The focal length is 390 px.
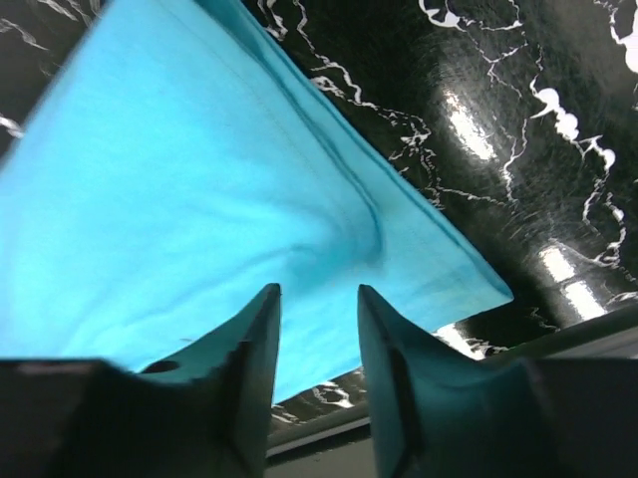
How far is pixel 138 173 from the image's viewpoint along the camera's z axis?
0.22 meters

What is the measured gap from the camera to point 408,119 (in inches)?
7.23

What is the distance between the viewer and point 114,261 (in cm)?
26.4

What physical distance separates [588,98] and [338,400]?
0.27m

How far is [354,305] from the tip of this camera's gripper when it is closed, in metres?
0.11

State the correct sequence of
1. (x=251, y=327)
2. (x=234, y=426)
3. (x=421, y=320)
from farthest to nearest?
(x=421, y=320) → (x=251, y=327) → (x=234, y=426)

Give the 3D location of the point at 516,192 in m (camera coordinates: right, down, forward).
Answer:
(0.098, -0.026, 0.196)

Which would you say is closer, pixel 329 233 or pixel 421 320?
pixel 329 233

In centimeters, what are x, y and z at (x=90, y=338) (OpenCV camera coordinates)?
(-19.2, 7.8, 31.9)

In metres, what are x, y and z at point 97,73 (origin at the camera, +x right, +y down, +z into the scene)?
(-0.112, -0.084, 0.191)

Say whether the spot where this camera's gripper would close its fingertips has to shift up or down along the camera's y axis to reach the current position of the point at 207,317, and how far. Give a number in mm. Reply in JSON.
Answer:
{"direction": "down", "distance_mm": 34}

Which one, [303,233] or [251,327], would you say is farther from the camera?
[303,233]

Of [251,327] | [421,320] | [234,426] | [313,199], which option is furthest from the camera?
[421,320]

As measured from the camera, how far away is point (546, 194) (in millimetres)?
194

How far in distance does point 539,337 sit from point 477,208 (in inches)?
4.21

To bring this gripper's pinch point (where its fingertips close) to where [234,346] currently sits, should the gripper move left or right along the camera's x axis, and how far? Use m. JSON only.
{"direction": "left", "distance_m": 0.018}

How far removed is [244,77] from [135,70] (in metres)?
0.06

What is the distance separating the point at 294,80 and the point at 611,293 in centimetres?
21.1

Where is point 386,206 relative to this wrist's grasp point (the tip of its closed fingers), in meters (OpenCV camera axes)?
(0.036, -0.039, 0.060)

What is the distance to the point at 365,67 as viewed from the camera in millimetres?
174

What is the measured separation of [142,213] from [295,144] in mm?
109

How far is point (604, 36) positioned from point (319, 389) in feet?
0.92

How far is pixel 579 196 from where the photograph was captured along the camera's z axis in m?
0.19

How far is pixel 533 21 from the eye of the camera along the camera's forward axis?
0.507ft

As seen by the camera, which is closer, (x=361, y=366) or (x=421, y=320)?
(x=421, y=320)

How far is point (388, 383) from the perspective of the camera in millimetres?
84

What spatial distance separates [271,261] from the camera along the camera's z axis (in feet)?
0.80
